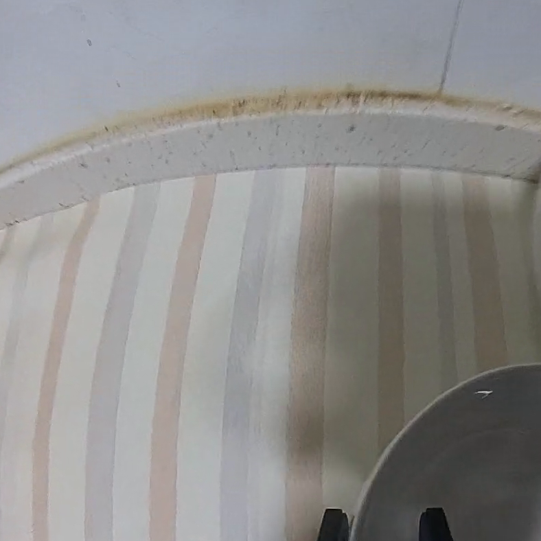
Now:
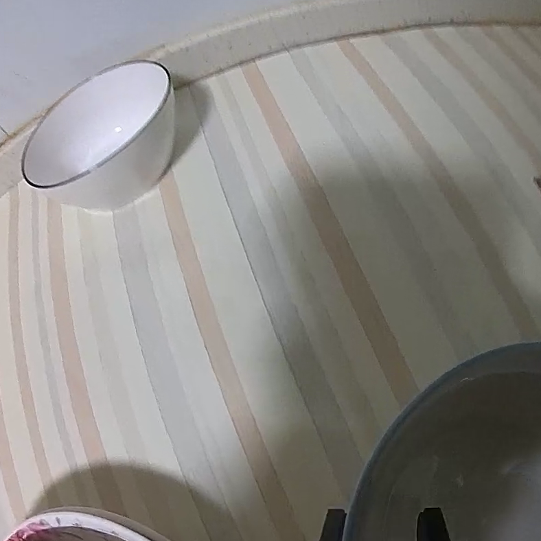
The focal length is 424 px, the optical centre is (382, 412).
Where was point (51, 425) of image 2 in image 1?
out of view
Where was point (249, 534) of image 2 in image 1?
out of view
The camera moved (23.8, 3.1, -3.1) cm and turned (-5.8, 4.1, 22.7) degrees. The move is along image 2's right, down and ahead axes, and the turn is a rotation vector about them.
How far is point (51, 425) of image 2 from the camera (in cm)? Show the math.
Match in image 1: out of view, so can't triangulate
Estimated depth ≈ 20.0 cm
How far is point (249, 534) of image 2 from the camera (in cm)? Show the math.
Match in image 1: out of view, so can't triangulate
Estimated depth ≈ 20.5 cm
